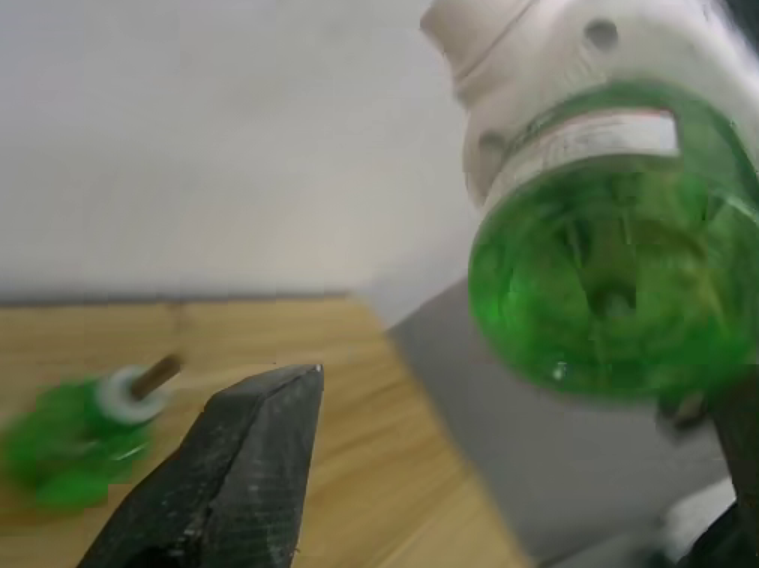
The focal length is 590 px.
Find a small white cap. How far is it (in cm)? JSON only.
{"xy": [113, 393], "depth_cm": 20.2}
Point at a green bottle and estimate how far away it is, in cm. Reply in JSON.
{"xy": [626, 279], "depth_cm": 8.2}
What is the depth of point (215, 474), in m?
0.064
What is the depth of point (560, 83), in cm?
9.7
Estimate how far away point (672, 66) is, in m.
0.094
